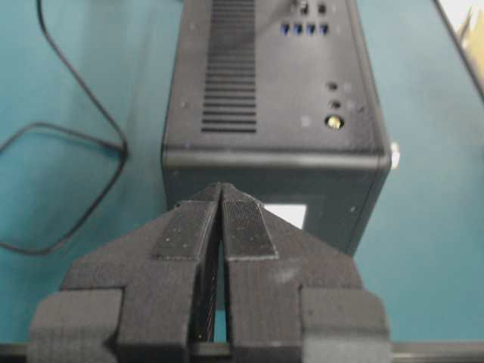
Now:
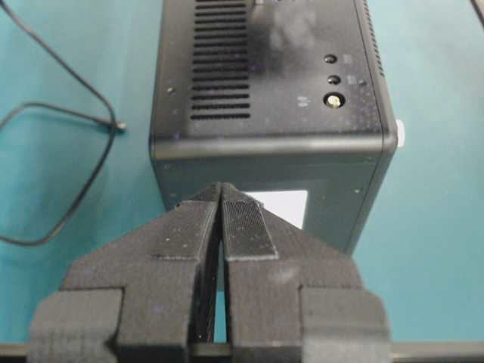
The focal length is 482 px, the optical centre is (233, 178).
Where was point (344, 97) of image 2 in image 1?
[343, 120]
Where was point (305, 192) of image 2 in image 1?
[305, 206]
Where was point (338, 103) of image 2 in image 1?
[338, 125]
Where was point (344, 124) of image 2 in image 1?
[343, 143]
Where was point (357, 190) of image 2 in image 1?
[352, 208]
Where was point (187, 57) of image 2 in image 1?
[200, 77]
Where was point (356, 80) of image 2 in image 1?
[355, 106]
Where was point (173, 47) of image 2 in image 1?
[188, 68]
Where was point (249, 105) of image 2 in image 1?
[255, 122]
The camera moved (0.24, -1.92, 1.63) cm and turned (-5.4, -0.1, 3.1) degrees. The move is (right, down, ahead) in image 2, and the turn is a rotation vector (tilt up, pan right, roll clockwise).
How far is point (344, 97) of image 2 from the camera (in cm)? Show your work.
Same point in image 1: (343, 120)
Lens distortion: small
Corrected for the turn = (343, 120) rotated by (5.4, 0.1, -3.1) degrees = (341, 67)
Parallax in y = 67 − 97 = -30 px
Pixels from centre = 67 − 178 = -111 px
Depth = (focal length × move down − pixels from centre × move ahead) / parallax = (482 × (-1.92) − (-111) × 1.63) / (-30) = (-925.44 − (-180.93)) / (-30) = -744.51 / (-30) = 24.8 cm
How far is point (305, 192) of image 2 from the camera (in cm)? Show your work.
Same point in image 1: (305, 206)
Lens distortion: small
Corrected for the turn = (305, 206) rotated by (5.4, 0.1, -3.1) degrees = (306, 157)
Parallax in y = 157 − 192 = -35 px
Pixels from centre = 157 − 178 = -21 px
Depth = (focal length × move down − pixels from centre × move ahead) / parallax = (482 × (-1.92) − (-21) × 1.63) / (-35) = (-925.44 − (-34.23)) / (-35) = -891.21 / (-35) = 25.5 cm
